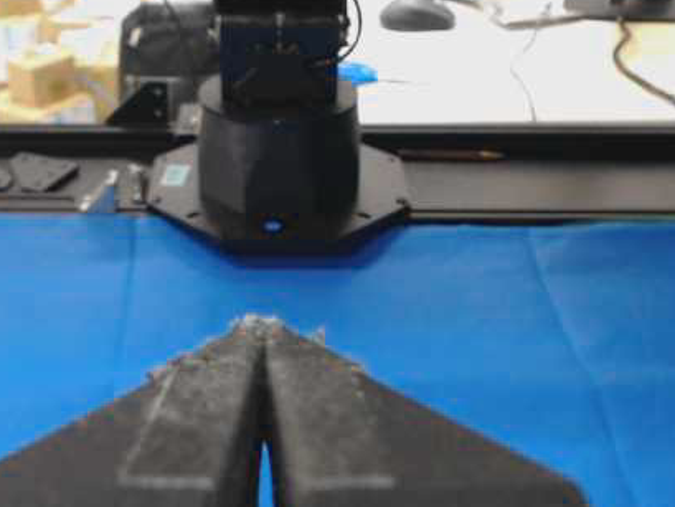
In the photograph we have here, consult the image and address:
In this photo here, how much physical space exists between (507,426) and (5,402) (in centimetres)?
29.3

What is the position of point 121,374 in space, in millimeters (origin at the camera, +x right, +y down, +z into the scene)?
(-132, 74, 647)

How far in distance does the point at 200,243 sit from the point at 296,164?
9.2cm

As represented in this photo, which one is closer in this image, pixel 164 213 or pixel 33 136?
pixel 164 213

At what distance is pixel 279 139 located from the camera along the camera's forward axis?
0.772m

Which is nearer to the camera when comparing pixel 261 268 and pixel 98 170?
pixel 261 268

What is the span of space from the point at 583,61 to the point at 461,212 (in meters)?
0.511

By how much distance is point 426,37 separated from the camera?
136.6 cm

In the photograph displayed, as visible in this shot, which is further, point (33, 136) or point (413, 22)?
point (413, 22)

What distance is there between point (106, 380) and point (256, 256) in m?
0.177

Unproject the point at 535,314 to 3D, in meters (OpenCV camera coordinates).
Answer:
(0.132, 0.041, 0.727)

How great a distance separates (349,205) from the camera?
0.815m

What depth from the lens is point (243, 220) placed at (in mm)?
788

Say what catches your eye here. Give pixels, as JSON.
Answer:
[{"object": "cardboard boxes", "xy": [43, 70]}]

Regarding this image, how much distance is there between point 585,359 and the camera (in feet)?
2.243

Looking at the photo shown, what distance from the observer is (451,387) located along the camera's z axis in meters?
0.651

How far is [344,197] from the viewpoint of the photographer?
814mm

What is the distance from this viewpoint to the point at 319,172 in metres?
0.791
